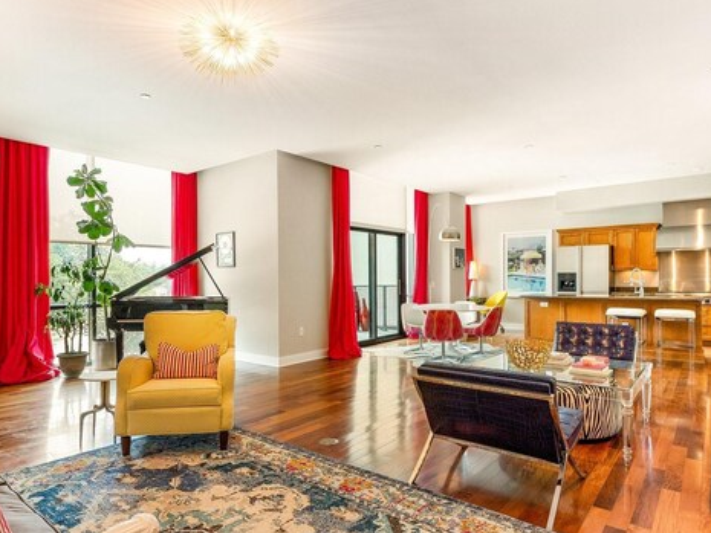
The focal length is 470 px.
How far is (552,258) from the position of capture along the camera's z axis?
10.4 meters

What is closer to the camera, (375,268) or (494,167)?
(494,167)

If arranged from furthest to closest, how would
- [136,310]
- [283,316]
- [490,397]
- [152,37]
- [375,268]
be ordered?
[375,268]
[283,316]
[136,310]
[152,37]
[490,397]

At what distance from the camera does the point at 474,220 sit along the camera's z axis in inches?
453

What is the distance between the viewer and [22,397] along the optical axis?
4.76m

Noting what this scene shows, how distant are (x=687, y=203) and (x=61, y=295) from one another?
1053 cm

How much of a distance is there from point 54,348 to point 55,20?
4.66 m

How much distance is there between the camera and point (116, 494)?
2668 mm

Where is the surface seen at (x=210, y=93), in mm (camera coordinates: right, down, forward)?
(-1370, -1625, 4339)

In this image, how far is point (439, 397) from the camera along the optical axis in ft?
9.04

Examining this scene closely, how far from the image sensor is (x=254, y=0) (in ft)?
9.57

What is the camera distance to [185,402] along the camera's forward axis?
323cm

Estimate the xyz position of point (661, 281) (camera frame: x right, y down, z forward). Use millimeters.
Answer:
(5967, 299, 9352)

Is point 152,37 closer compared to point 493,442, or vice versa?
point 493,442

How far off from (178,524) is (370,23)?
326 cm

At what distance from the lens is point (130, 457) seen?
3194 millimetres

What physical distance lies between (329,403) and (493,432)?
7.32ft

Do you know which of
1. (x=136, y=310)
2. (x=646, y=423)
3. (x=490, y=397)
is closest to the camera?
(x=490, y=397)

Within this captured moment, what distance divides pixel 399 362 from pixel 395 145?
10.0ft

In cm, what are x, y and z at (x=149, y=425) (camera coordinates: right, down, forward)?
(-143, 110, 319)

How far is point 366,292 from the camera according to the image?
8.77m

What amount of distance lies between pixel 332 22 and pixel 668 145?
543 centimetres
